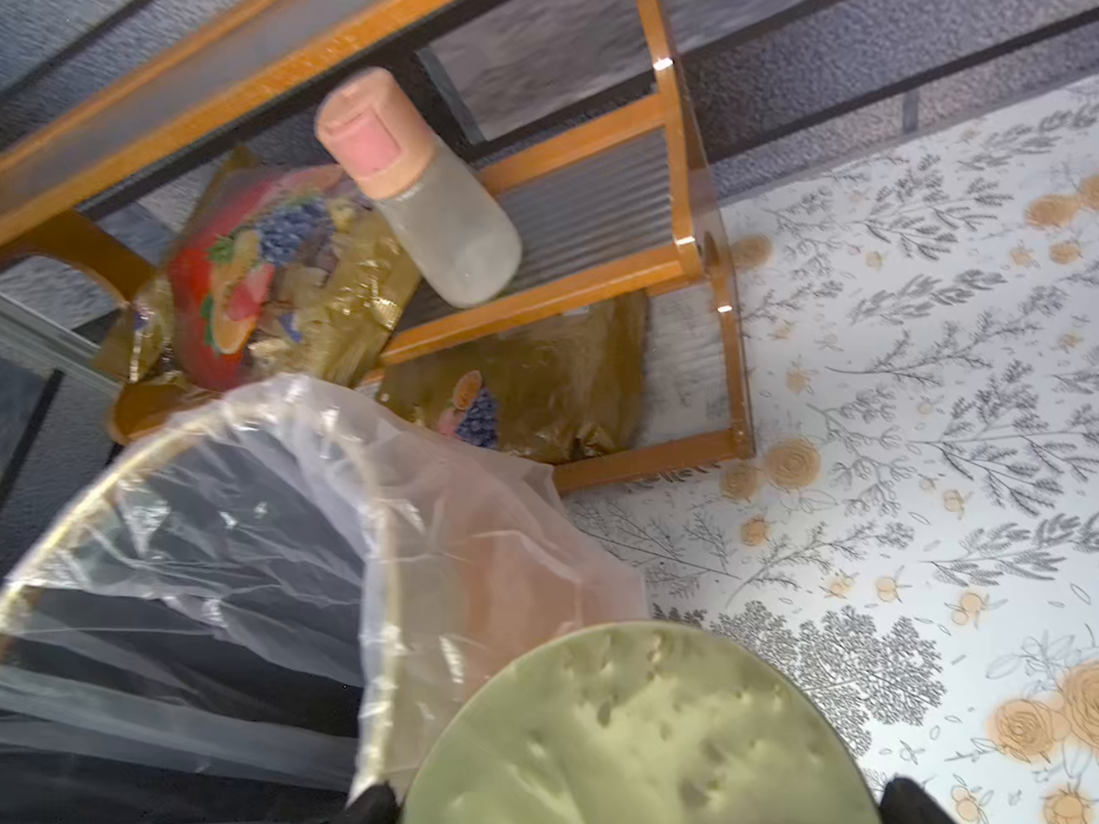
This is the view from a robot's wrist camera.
> is the lid at pixel column 373, row 130 over 19 millimetres wide
Yes
> What's the pink-capped bottle's width (mm)? No need to be exact.
51 millimetres
> Which is closer to the camera if you compare the lid at pixel column 373, row 130 and the pink-capped bottle?
The lid
> Estimate the camera's range to the wooden rack. Report lengths in mm. No need to be exact.
351 millimetres
